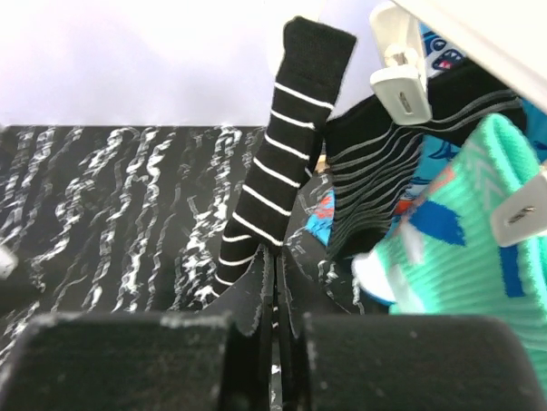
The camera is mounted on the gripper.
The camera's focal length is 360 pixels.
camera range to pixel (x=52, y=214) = 66 cm
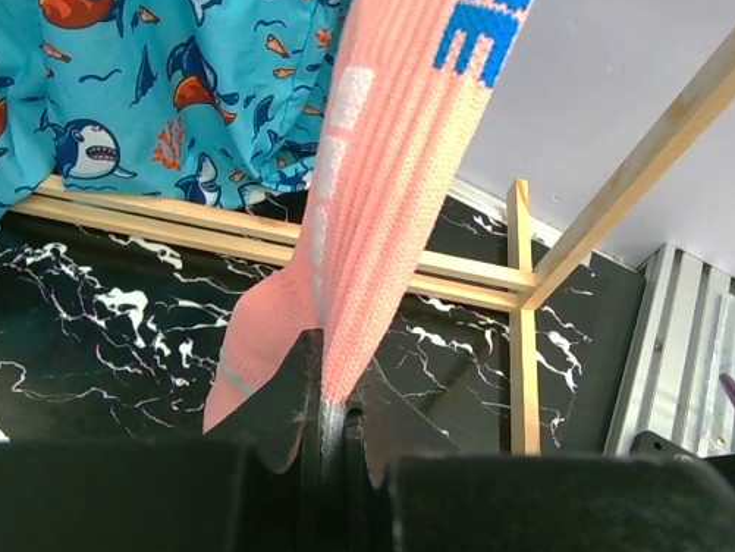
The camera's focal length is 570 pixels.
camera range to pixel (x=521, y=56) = 51 cm
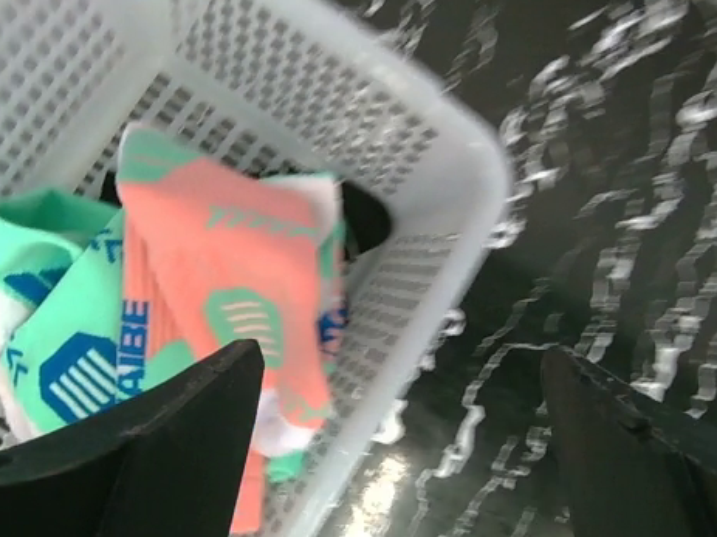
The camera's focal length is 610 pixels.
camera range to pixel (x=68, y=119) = 37 cm
